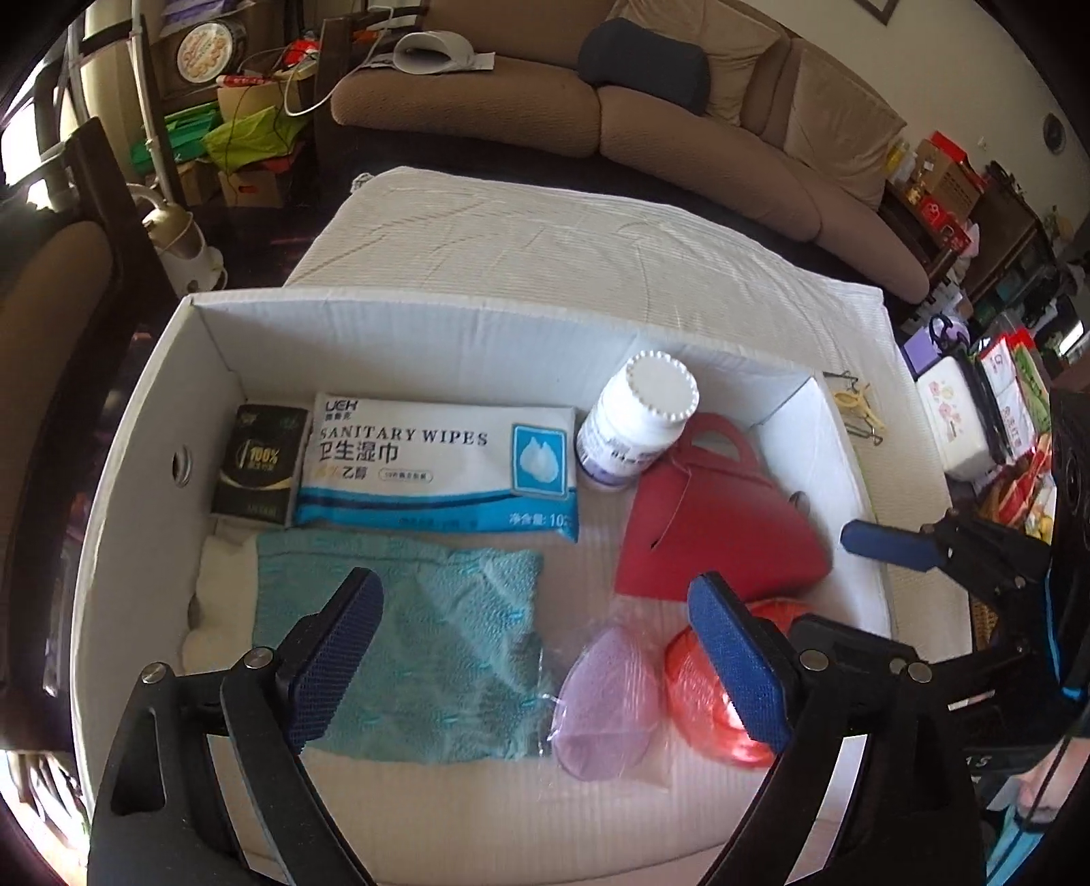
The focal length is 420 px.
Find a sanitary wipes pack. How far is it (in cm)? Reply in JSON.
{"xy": [383, 463], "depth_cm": 22.2}
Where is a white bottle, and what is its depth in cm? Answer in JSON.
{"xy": [645, 407], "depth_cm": 19.2}
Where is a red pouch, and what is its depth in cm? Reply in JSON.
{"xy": [706, 512], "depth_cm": 20.2}
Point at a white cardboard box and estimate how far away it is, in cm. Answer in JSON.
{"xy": [543, 355], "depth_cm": 22.3}
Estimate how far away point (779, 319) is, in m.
0.425
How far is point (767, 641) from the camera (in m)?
0.076
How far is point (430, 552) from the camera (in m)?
0.215
